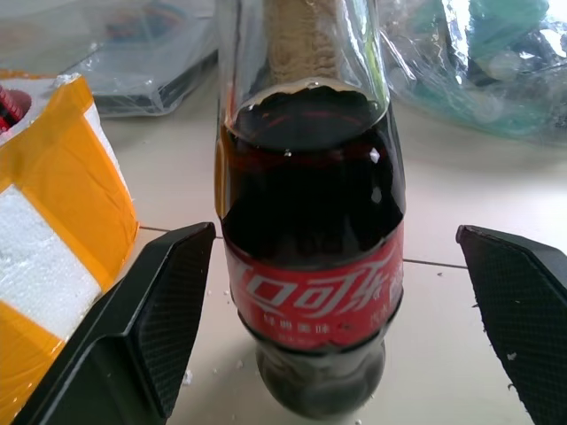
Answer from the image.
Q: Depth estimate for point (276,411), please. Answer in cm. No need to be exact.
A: Approximately 14 cm.
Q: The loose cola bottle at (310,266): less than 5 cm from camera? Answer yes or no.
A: No.
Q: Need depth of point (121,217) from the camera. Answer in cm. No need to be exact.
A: About 20 cm from the camera.
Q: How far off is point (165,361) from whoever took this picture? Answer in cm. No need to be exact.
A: Looks like 7 cm.
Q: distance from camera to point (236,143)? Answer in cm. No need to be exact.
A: Estimated at 7 cm.
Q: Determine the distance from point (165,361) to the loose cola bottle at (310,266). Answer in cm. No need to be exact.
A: 3 cm
